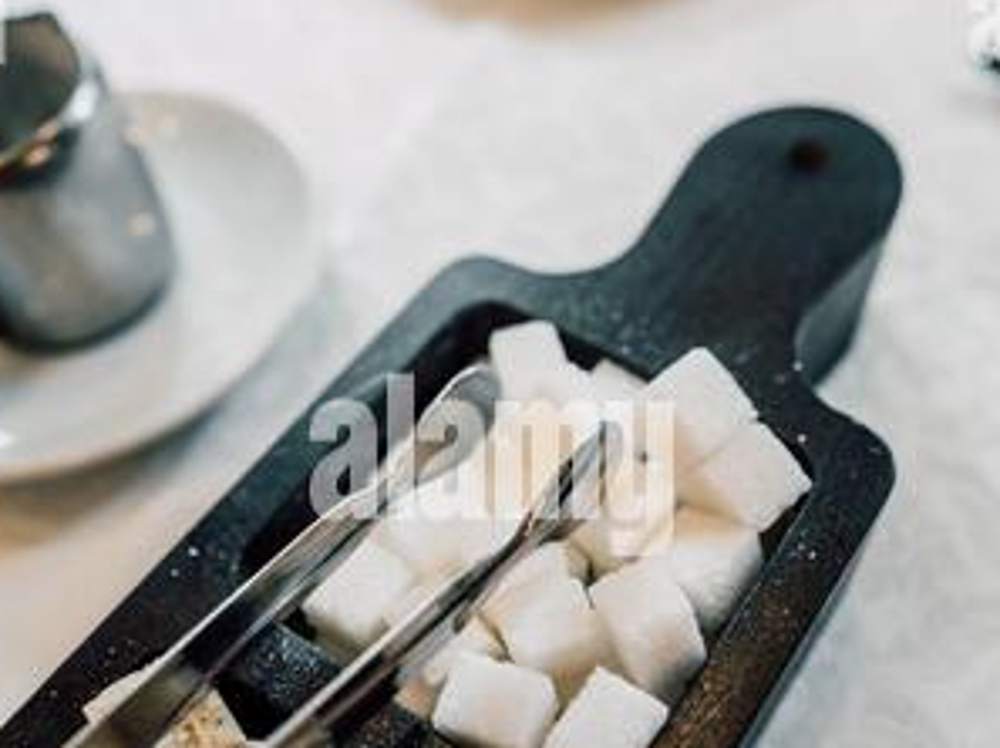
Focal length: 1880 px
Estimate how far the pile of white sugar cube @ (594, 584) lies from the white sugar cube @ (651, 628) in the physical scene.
Somewhere around 1.8 centimeters.
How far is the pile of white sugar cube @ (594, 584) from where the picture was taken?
28.3 centimeters, roughly.
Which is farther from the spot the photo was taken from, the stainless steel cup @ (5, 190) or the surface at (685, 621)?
The stainless steel cup @ (5, 190), I'd say.
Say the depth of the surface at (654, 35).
Depth: 41.2 centimeters.
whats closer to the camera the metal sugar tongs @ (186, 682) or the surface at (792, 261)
The metal sugar tongs @ (186, 682), by the look of it.
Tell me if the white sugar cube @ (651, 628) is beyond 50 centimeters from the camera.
No.
